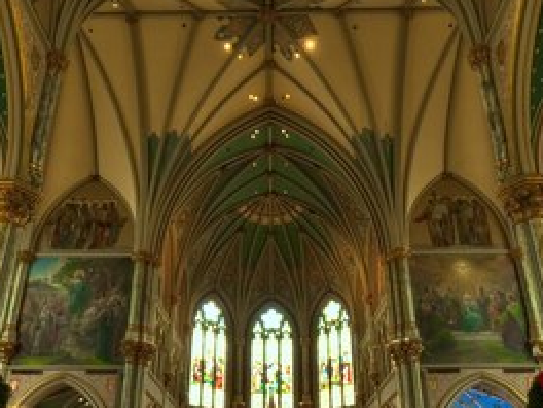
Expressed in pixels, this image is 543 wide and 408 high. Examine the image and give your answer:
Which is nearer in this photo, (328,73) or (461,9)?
(461,9)

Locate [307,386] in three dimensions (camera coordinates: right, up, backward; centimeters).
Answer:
(200, -1007, -3156)

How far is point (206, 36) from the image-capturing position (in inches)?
827

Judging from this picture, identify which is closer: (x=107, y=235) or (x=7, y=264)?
(x=7, y=264)

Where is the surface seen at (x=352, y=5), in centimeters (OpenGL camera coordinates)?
(267, 641, -1998)

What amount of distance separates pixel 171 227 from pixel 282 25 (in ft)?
32.6

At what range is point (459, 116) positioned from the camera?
70.0 ft

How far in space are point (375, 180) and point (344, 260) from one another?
31.6 feet

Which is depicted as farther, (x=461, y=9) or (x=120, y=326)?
(x=120, y=326)

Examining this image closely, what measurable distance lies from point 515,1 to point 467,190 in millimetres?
11068

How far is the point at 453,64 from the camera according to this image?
20.3 meters

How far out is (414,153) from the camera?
2151 centimetres

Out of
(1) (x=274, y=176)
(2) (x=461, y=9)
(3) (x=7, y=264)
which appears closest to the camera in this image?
(3) (x=7, y=264)

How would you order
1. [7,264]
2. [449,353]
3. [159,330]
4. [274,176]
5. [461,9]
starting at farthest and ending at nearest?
1. [274,176]
2. [159,330]
3. [449,353]
4. [461,9]
5. [7,264]

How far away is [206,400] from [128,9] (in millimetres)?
19892

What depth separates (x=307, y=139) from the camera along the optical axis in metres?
24.2

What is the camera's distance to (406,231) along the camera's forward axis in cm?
2104

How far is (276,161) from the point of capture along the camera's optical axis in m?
27.9

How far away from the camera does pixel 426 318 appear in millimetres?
20565

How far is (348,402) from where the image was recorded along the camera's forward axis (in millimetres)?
30368

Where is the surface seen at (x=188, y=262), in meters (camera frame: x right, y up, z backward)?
(-4.18, -3.03, -29.52)

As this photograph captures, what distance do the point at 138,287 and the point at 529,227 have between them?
1375 cm

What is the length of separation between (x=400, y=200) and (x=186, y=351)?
47.4 feet
